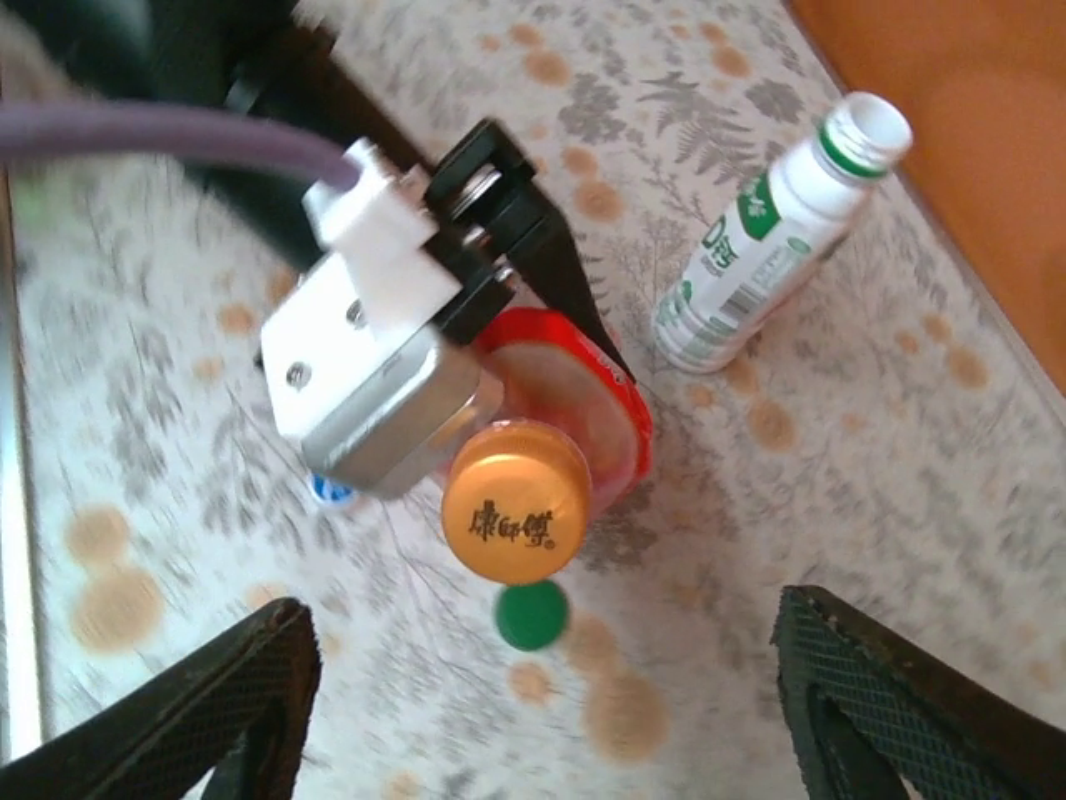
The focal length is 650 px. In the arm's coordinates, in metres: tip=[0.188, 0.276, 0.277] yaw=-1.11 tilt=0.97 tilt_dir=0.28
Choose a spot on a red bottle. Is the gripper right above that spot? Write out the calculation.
Red bottle: at (575, 394)
Where the gripper would land: (413, 707)
Error right in the image: about 0.020 m
Error up in the image: about 0.063 m
Image right, in the arm's axes = (cos(yaw), sin(yaw)) = (cos(-1.11), sin(-1.11)) = (0.445, -0.896)
Image up, in the arm's axes = (-sin(yaw), cos(yaw)) = (0.896, 0.445)
Move = error right * image right + error up * image up = 0.020 * (0.445, -0.896) + 0.063 * (0.896, 0.445) = (0.065, 0.010) m
Goal = tip + move = (0.188, 0.276) + (0.065, 0.010) = (0.253, 0.286) m
Length of the move = sqrt(0.065^2 + 0.010^2) = 0.066 m
Lined up (within 0.02 m)? 0.066 >= 0.02, so no
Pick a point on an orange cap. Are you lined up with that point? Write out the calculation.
Orange cap: at (517, 502)
Where the gripper would land: (413, 707)
Error right in the image: about 0.001 m
Error up in the image: about 0.026 m
Image right, in the arm's axes = (cos(yaw), sin(yaw)) = (cos(-1.11), sin(-1.11)) = (0.445, -0.896)
Image up, in the arm's axes = (-sin(yaw), cos(yaw)) = (0.896, 0.445)
Move = error right * image right + error up * image up = 0.001 * (0.445, -0.896) + 0.026 * (0.896, 0.445) = (0.024, 0.011) m
Goal = tip + move = (0.188, 0.276) + (0.024, 0.011) = (0.212, 0.287) m
Length of the move = sqrt(0.024^2 + 0.011^2) = 0.026 m
Lined up (within 0.02 m)? 0.026 >= 0.02, so no
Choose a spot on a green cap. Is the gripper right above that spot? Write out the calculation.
Green cap: at (533, 615)
Where the gripper would land: (413, 707)
Error right in the image: about 0.062 m
Error up in the image: about 0.046 m
Image right, in the arm's axes = (cos(yaw), sin(yaw)) = (cos(-1.11), sin(-1.11)) = (0.445, -0.896)
Image up, in the arm's axes = (-sin(yaw), cos(yaw)) = (0.896, 0.445)
Move = error right * image right + error up * image up = 0.062 * (0.445, -0.896) + 0.046 * (0.896, 0.445) = (0.069, -0.035) m
Goal = tip + move = (0.188, 0.276) + (0.069, -0.035) = (0.257, 0.241) m
Length of the move = sqrt(0.069^2 + (-0.035)^2) = 0.077 m
Lined up (within 0.02 m)? 0.077 >= 0.02, so no
